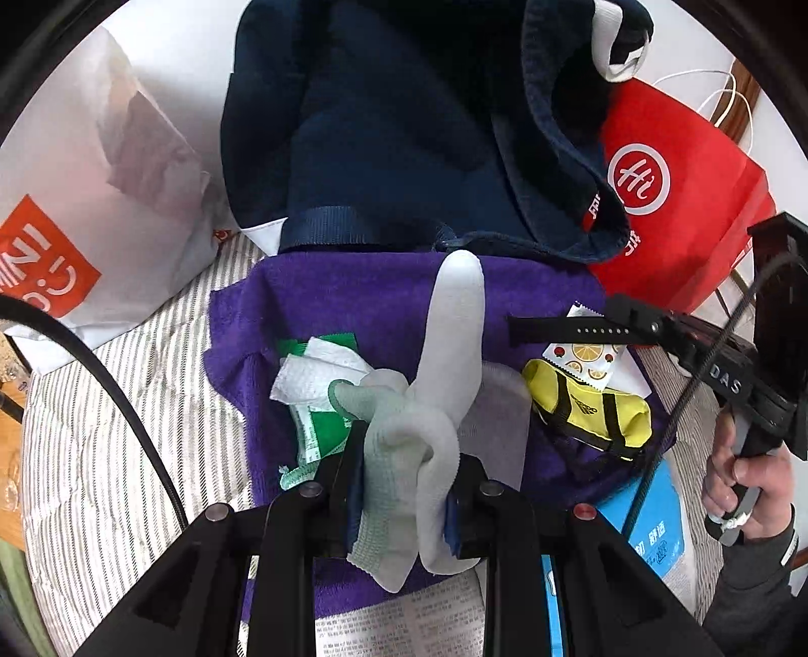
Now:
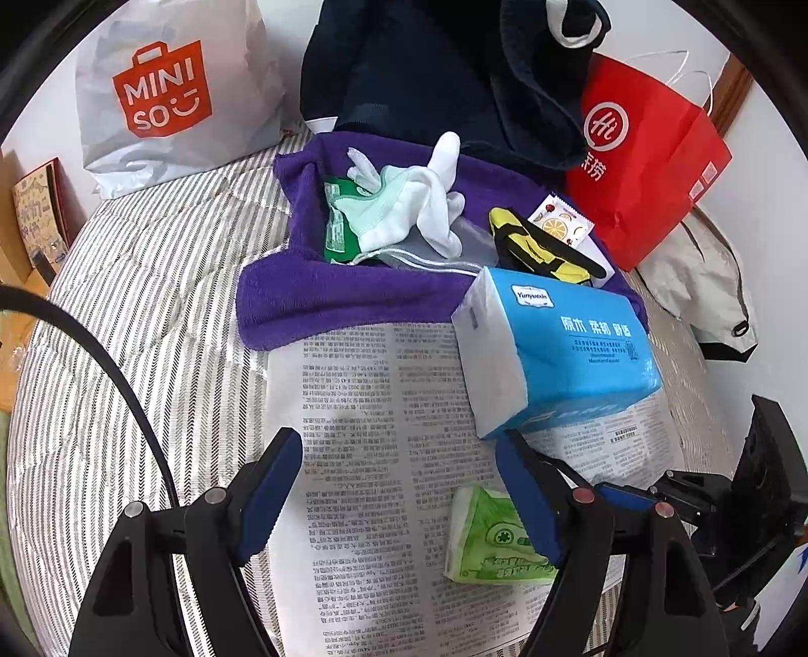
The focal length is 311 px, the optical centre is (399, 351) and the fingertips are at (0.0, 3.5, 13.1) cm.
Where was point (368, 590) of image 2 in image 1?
out of view
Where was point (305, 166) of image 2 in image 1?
[244, 362]
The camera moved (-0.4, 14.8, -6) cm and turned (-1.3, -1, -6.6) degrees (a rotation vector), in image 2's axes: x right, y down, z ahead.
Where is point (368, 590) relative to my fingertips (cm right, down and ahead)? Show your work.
In image 1: out of view, so can't triangulate
Estimated depth ≈ 11.9 cm
Right of the camera ≈ -1.5 cm
Down from the camera ≈ 11.7 cm
Offset = (right, down, depth) − fingertips = (-1.5, 11.7, 11.9) − (0.0, 3.5, 13.1) = (-1.5, 8.2, -1.2) cm
Would the fingertips close on that exact spot? no
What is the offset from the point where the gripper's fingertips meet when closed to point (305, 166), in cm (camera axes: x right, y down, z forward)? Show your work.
In image 1: (244, 362)
Lens distortion: too large to triangulate
Estimated depth ≈ 21.7 cm
Right of the camera ≈ -7.8 cm
Down from the camera ≈ -15.5 cm
Offset = (right, down, depth) − fingertips = (-7.8, -15.5, 21.7) − (0.0, 3.5, 13.1) = (-7.8, -19.0, 8.6) cm
Would the fingertips close on that exact spot? no
